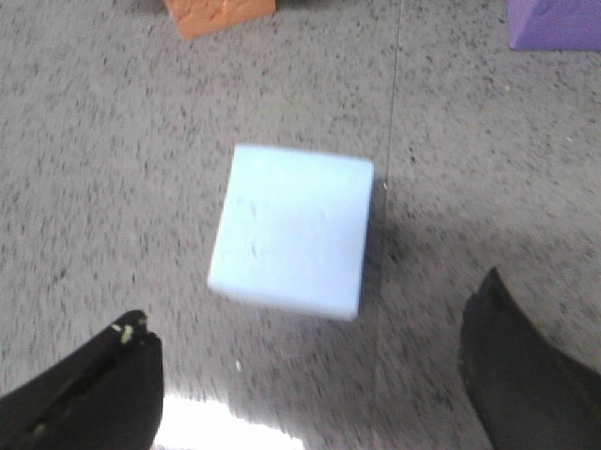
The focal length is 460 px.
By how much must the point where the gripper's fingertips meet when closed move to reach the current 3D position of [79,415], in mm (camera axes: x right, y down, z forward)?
(-41, 3, -36)

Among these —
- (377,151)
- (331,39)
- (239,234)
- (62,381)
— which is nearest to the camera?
(62,381)

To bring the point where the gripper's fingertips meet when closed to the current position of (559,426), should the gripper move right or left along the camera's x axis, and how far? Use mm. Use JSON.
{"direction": "right", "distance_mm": 39}

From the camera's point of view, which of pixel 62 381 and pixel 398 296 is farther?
pixel 398 296

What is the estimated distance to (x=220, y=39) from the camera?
0.915ft

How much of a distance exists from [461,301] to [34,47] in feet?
0.942

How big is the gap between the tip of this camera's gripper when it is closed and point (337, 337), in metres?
0.117

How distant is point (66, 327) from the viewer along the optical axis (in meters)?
0.235

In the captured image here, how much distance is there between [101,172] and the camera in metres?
0.259

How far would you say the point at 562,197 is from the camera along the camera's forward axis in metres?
0.243

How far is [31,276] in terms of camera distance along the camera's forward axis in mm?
243

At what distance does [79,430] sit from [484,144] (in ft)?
0.769

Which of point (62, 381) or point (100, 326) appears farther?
point (100, 326)

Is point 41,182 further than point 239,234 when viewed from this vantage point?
Yes

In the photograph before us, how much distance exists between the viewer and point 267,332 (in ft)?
0.758

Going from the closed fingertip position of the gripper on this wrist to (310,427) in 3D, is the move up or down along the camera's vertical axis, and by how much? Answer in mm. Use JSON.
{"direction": "down", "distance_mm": 68}

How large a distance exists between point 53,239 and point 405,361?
0.192m

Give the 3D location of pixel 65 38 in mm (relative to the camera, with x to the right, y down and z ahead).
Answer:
(-142, -107, 285)

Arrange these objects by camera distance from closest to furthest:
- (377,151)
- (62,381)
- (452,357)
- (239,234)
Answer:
(62,381) → (239,234) → (452,357) → (377,151)

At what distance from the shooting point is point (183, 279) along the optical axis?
0.240m

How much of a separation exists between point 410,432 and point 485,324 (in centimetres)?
13.9

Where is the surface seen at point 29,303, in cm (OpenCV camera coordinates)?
(-13.7, 4.6, 23.9)

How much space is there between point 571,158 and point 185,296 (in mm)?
216

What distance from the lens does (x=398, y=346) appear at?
8.91 inches

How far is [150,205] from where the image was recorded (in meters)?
0.252

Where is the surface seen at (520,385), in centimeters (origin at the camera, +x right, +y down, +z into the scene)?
(4.2, 3.2, 8.7)

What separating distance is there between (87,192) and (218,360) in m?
0.116
